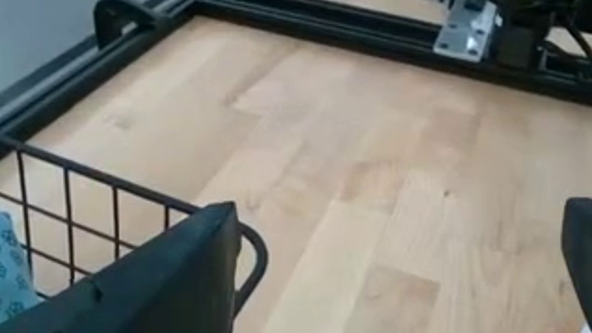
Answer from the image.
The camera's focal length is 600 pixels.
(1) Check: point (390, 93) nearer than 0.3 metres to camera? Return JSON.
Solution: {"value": false}
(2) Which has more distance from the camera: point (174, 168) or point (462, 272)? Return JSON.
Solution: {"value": "point (174, 168)"}
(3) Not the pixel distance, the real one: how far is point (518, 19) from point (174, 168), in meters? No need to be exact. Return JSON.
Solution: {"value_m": 0.36}
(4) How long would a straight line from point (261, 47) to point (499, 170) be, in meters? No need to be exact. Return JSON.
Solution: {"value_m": 0.28}
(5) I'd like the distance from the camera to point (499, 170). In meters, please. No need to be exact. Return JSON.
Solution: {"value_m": 0.49}
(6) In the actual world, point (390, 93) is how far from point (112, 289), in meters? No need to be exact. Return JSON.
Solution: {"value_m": 0.52}
